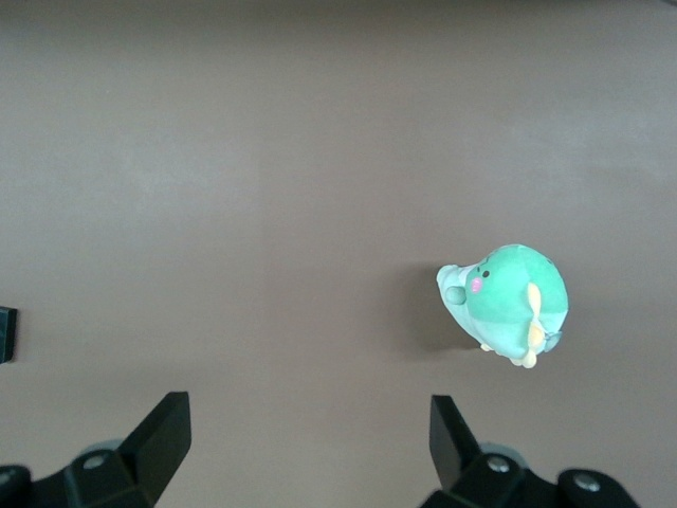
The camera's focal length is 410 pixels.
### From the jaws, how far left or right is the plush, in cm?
18.7 centimeters right

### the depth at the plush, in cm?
roughly 42.1 centimeters

